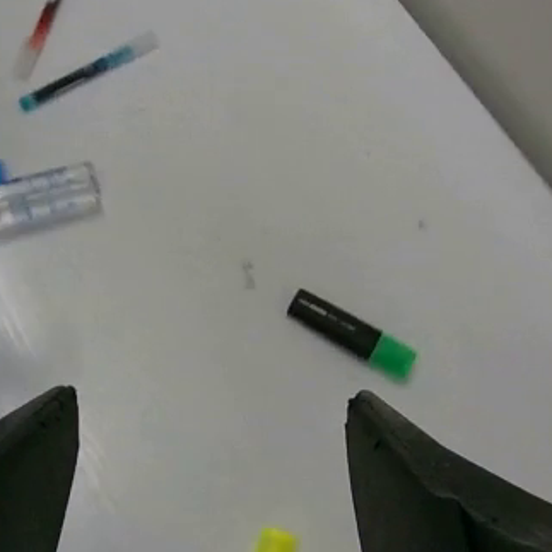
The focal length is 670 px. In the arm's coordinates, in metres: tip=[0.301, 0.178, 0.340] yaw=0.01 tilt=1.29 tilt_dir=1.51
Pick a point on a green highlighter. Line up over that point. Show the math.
Green highlighter: pixel (388, 356)
Going straight down, the gripper lands at: (105, 540)
Gap right in the picture ≈ 0.200 m
Gap up in the picture ≈ 0.138 m
Picture right, in the arm's axes = (cos(yaw), sin(yaw)) = (cos(0.01), sin(0.01)) = (1.000, 0.010)
Picture up, in the arm's axes = (-sin(yaw), cos(yaw)) = (-0.010, 1.000)
Move = gap right · picture right + gap up · picture up = 0.200 · (1.000, 0.010) + 0.138 · (-0.010, 1.000) = (0.199, 0.140) m
Goal = tip + move = (0.301, 0.178) + (0.199, 0.140) = (0.500, 0.318) m
Length of the move = √(0.199² + 0.140²) = 0.243 m
Lined up to begin with (within 0.02 m)? 0.243 ≥ 0.02, so no
